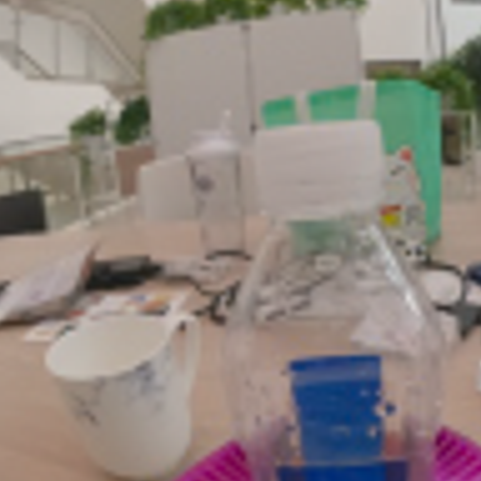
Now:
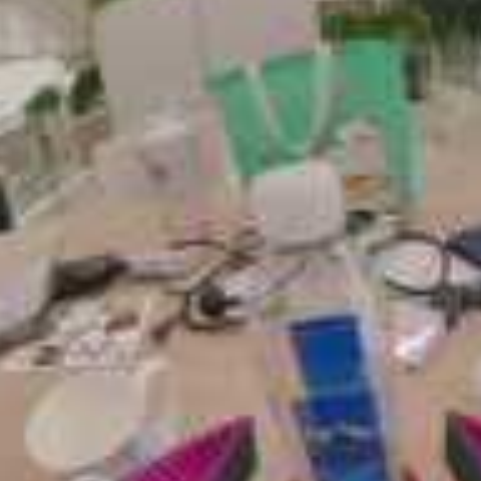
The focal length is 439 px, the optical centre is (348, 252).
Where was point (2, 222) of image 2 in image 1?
[38, 224]
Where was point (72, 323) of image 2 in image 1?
[101, 308]
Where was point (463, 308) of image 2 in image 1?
[477, 322]
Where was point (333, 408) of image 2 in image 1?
moved
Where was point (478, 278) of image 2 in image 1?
out of view
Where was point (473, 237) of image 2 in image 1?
out of view
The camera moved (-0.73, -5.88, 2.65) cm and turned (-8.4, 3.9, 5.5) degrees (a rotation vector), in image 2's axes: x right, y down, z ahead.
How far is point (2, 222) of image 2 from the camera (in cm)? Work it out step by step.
Match in image 1: (38, 224)
Lens distortion: too large to triangulate
Depth ≈ 130.7 cm
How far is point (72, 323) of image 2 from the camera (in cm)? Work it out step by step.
Match in image 1: (101, 308)
Lens distortion: too large to triangulate
Depth ≈ 48.8 cm
